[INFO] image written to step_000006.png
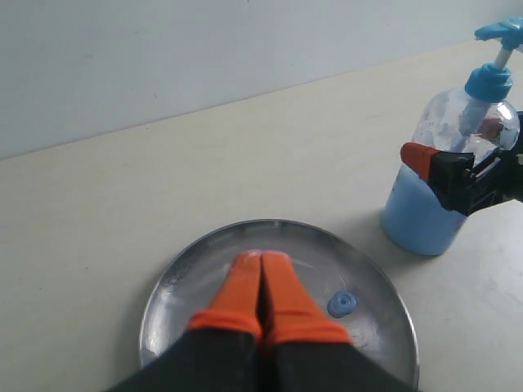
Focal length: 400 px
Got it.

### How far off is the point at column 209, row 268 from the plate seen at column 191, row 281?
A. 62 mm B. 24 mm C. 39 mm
B

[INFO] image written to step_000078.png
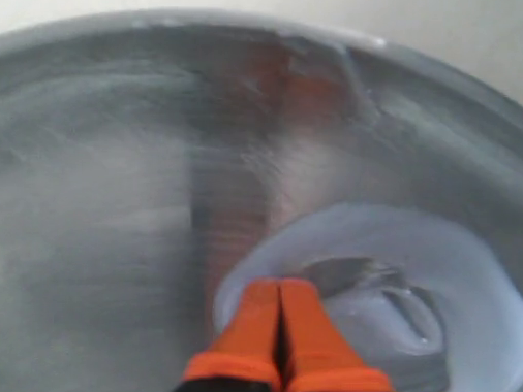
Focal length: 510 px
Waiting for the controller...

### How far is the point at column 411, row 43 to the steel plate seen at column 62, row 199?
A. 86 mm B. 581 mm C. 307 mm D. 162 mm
A

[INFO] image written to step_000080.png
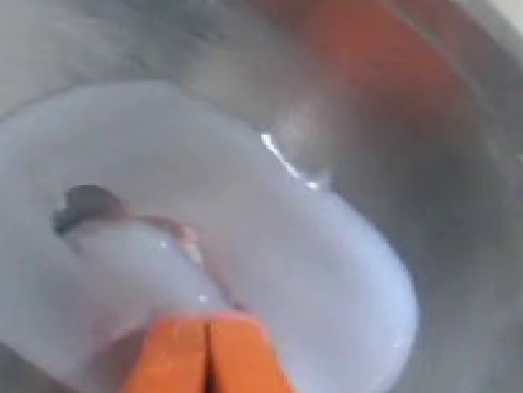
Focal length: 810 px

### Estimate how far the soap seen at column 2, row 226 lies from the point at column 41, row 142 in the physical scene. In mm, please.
13 mm.

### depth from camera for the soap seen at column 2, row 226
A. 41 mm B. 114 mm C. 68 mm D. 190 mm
B

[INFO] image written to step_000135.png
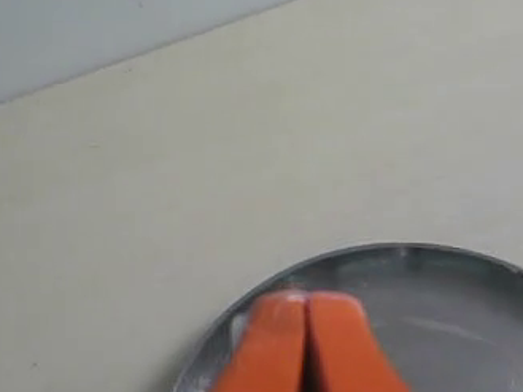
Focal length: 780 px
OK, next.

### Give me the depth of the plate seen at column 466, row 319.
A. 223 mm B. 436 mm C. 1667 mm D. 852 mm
B

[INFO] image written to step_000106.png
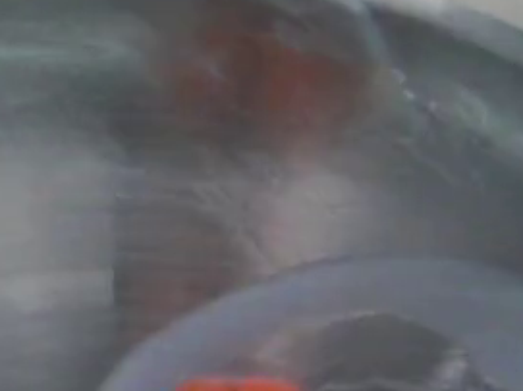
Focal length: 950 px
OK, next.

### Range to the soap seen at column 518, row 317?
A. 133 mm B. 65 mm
A

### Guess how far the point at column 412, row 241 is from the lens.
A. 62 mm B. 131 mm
B

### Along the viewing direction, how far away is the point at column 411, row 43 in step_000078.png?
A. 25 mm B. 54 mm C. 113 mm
C

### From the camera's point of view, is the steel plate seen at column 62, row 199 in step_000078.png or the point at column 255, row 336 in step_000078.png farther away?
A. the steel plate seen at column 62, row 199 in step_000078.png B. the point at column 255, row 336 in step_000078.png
A

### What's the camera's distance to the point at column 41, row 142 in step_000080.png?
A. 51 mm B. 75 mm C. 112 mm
C

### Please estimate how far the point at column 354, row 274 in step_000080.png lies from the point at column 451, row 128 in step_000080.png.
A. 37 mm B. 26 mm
B

